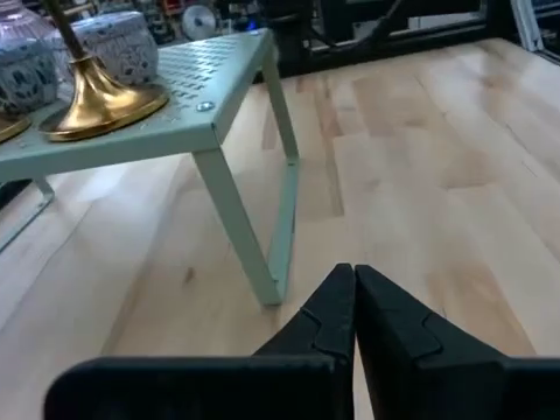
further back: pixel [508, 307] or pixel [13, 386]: pixel [13, 386]
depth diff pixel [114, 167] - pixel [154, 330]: 24.1 cm
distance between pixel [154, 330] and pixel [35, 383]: 7.6 cm
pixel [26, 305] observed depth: 32.2 cm
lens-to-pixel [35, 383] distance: 25.4 cm
